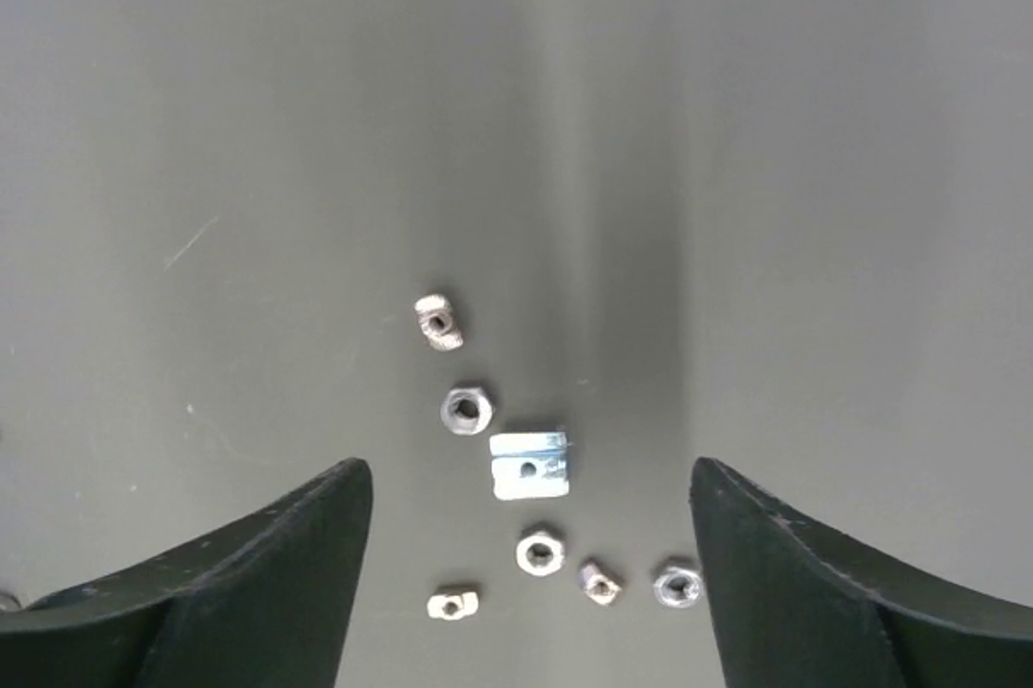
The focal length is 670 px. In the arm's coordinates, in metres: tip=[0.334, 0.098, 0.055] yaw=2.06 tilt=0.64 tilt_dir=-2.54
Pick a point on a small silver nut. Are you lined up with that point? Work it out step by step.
Small silver nut: at (468, 407)
Spot straight below the gripper: (543, 421)
Gap right in the picture ≈ -0.021 m
Gap up in the picture ≈ 0.005 m
Picture right, in the arm's axes = (cos(yaw), sin(yaw)) = (cos(2.06), sin(2.06)) = (-0.470, 0.883)
Picture up, in the arm's axes = (-sin(yaw), cos(yaw)) = (-0.883, -0.470)
Move = gap right × picture right + gap up × picture up = -0.021 × (-0.470, 0.883) + 0.005 × (-0.883, -0.470) = (0.005, -0.021) m
Target = tip + move = (0.334, 0.098) + (0.005, -0.021) = (0.339, 0.077) m
Length of the move = √(0.005² + (-0.021)²) = 0.022 m
Lined up (within 0.02 m)? 0.022 ≥ 0.02, so no
